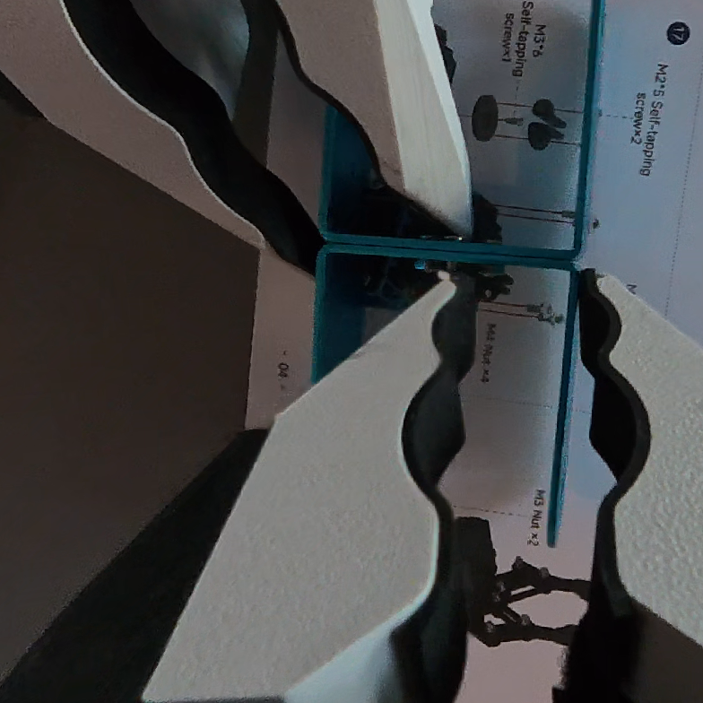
1. Does the point at (428, 592) or the point at (414, 122) sit farther from the camera? Return JSON.
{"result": "point at (414, 122)"}
2. Less than 20 cm between the lens and the point at (238, 579)? Return JSON.
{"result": true}
3. what's the real distance the point at (304, 490) to the point at (238, 579)
In centimetres, please. Return JSON.
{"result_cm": 1.3}
4. Give me the depth of the point at (304, 490). In centimetres, please. Return JSON.
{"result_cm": 8.9}
5. Between the point at (414, 122) and the point at (428, 592), how far is it, in centimetres? Return JSON.
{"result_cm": 9.0}
